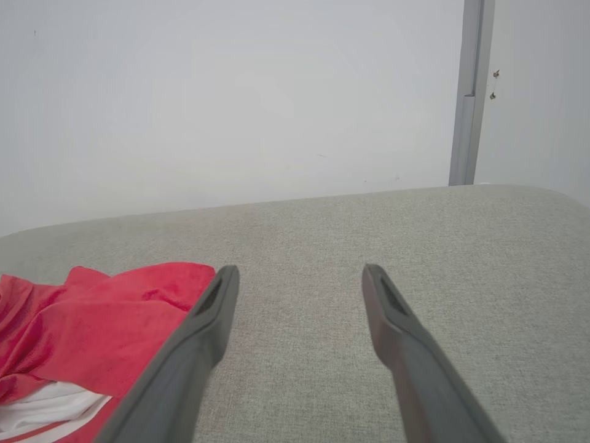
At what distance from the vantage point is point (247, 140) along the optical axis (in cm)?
63.6

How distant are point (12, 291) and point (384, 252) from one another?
0.344 metres

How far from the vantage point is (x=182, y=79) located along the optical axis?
58.9 centimetres

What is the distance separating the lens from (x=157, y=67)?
58.1 cm

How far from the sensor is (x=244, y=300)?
295 mm

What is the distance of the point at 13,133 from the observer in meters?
0.690

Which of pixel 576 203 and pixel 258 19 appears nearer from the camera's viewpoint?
pixel 576 203

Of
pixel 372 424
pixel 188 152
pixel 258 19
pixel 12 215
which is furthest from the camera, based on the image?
pixel 12 215

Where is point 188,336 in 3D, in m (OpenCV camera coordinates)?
(-0.027, 0.030, 0.078)

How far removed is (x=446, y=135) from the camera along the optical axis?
0.581 meters

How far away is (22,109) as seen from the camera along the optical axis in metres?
0.656

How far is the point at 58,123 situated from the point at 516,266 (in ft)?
2.859

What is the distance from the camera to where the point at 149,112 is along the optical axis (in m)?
0.630

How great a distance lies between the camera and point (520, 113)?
60.5 cm

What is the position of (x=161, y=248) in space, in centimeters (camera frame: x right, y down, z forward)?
(-17.8, 3.6, 40.4)

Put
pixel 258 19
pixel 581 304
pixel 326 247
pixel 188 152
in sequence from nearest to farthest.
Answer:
pixel 581 304 < pixel 326 247 < pixel 258 19 < pixel 188 152

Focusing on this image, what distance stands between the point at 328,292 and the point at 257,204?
236 mm

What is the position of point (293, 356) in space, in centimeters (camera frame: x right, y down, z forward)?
(-0.1, 10.6, 23.9)

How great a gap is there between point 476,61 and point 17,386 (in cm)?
77.0

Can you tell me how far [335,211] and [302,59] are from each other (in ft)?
1.017

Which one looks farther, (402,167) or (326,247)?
(402,167)

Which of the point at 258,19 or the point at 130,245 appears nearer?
the point at 130,245

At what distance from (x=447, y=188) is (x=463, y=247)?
163 millimetres
